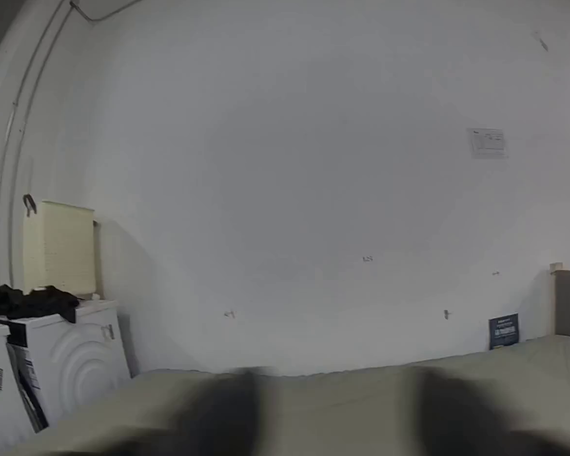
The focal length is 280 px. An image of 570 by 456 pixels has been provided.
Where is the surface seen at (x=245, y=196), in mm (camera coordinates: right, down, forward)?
(-182, -142, 1263)

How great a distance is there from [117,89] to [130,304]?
1.36 m

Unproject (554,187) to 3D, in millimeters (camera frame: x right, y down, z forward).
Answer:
(1370, -253, 958)

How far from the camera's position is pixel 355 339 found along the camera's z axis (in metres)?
1.10

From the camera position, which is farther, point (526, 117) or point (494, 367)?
point (526, 117)

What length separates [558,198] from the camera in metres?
0.95

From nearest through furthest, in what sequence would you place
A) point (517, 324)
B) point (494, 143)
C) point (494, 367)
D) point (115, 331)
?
point (494, 367), point (517, 324), point (494, 143), point (115, 331)

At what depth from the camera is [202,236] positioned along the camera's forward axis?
1.29 meters

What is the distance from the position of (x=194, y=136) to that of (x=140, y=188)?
0.41 meters

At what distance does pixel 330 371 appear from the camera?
109.9 centimetres

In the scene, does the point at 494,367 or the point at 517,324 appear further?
the point at 517,324

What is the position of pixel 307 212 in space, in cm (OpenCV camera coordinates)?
(9.8, -6.6, 119.9)

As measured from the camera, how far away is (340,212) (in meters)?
1.17

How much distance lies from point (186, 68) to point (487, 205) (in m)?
1.77

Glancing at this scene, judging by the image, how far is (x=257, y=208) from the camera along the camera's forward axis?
124.6cm

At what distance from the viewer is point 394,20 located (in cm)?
121.5

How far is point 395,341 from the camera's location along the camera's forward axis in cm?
106.1

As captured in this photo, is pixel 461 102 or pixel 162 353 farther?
pixel 162 353

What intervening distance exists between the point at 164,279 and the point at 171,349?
36.0 centimetres

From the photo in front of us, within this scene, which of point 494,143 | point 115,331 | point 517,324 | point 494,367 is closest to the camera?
point 494,367

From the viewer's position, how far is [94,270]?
1.35 metres

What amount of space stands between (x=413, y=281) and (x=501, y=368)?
52.2 cm

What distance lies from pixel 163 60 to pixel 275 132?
3.229ft
